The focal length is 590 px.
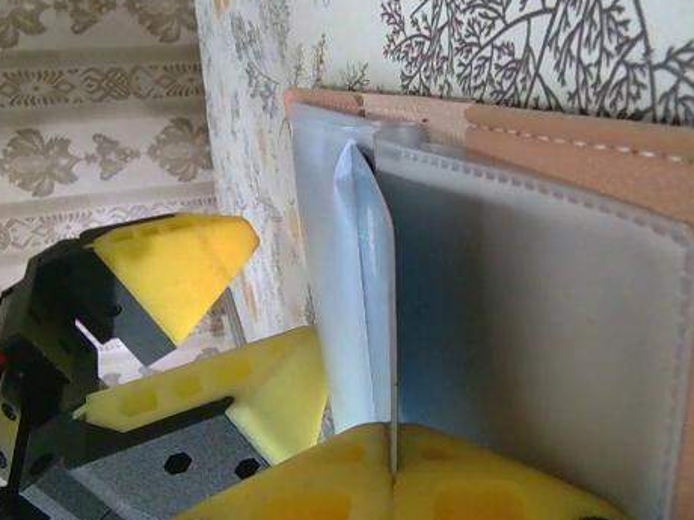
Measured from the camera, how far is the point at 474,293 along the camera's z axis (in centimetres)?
8.8

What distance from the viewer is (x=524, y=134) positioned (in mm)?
72

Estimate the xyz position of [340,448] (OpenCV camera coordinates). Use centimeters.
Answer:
(-0.1, 2.6, 8.2)

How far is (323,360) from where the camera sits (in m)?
0.164

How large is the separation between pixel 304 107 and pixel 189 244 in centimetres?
12.2

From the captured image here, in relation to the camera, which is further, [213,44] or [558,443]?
[213,44]

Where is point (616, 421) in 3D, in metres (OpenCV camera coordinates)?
(0.031, 0.018, 0.066)

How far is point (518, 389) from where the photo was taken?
0.083m

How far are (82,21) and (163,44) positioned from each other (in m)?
0.071

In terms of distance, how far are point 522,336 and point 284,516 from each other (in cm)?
3.8

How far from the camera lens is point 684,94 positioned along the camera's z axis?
51mm

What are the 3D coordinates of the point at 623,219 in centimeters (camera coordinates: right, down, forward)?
(2.8, -0.4, 5.8)

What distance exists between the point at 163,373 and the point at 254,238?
0.107 m

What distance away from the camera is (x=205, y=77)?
1.553 ft

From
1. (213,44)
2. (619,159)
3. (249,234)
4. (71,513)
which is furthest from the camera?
(213,44)

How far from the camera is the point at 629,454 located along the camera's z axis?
0.214ft

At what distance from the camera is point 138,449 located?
0.450ft

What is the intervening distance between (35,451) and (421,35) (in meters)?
0.129

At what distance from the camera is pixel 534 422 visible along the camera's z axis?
0.267ft

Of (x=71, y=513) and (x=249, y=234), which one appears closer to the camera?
(x=71, y=513)

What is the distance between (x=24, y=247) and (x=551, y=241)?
642 millimetres

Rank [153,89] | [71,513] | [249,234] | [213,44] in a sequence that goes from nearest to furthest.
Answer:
[71,513]
[249,234]
[213,44]
[153,89]

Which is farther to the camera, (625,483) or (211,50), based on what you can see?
(211,50)
